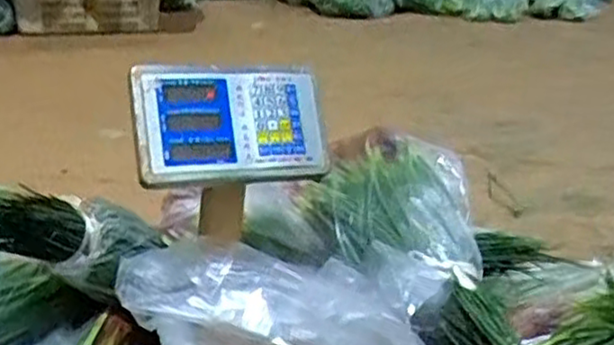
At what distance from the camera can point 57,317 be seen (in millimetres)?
1057

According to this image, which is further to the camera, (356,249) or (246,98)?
(356,249)

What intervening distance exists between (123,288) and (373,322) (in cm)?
31.4

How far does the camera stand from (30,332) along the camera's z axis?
1.008 metres

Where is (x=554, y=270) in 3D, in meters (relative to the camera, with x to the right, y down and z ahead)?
(0.379, 0.151, 1.103)

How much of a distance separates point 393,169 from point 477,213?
0.886 metres

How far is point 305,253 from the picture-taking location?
1103 millimetres

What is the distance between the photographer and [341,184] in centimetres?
113.9

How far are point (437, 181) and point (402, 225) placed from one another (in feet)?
0.406

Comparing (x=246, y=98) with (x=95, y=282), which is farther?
(x=95, y=282)

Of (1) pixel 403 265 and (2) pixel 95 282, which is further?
(2) pixel 95 282

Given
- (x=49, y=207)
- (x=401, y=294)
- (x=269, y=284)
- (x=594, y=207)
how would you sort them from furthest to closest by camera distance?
(x=594, y=207) > (x=49, y=207) > (x=269, y=284) > (x=401, y=294)

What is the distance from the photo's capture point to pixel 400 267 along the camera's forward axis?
0.796 metres

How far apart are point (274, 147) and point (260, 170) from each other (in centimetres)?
3.6

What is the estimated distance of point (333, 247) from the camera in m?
1.077

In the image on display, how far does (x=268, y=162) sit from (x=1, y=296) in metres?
0.452

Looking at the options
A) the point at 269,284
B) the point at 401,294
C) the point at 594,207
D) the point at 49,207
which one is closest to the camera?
the point at 401,294

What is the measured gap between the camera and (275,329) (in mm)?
819

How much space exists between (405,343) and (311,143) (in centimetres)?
28.5

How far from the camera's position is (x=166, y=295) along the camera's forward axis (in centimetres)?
87.5

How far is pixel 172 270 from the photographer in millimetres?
905

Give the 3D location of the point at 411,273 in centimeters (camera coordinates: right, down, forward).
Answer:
(11.6, 11.1, 79.4)

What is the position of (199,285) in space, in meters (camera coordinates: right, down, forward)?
(-0.133, 0.140, 0.890)
